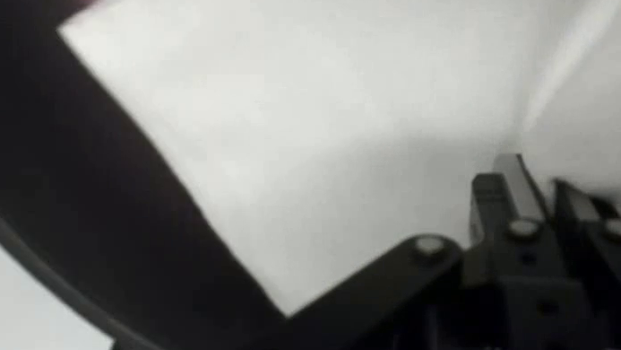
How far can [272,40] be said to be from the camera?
190 mm

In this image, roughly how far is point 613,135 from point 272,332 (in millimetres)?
100

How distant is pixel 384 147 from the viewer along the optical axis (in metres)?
0.19

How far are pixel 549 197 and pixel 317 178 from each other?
71mm

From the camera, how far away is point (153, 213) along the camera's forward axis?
0.770 feet

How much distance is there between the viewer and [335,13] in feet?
0.61

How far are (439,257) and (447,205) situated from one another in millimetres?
66

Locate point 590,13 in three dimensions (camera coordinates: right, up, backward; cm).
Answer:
(7.2, 4.1, -15.8)

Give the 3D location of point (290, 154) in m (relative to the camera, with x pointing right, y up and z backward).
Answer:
(-0.005, 0.006, -0.196)

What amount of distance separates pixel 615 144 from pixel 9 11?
18.8 centimetres

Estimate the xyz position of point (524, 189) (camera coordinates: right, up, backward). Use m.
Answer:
(0.049, -0.004, -0.145)

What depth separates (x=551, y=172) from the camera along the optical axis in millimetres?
155

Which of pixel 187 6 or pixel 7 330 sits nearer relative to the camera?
pixel 187 6

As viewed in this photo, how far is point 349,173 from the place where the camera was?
192 millimetres

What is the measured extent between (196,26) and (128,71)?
2.4 cm

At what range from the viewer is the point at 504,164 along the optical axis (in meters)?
0.16

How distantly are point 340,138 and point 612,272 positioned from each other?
95mm

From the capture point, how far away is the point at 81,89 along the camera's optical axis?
9.18 inches

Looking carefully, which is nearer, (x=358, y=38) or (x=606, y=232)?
(x=606, y=232)

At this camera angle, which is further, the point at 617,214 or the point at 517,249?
the point at 617,214

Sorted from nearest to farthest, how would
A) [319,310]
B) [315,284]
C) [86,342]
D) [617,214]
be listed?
[319,310] < [617,214] < [315,284] < [86,342]

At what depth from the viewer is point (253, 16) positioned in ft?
0.62

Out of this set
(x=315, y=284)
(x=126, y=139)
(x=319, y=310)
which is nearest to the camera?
(x=319, y=310)
